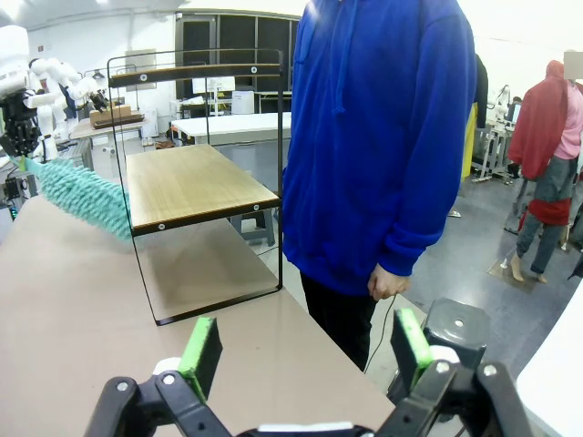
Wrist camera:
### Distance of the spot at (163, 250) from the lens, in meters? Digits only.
0.627

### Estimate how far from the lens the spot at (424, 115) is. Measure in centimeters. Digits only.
47.8

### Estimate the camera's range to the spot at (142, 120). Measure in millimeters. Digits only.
2100

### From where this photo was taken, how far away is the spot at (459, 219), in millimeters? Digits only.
2724

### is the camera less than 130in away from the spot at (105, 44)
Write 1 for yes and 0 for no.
0

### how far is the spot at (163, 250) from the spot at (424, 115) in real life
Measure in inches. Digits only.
21.5

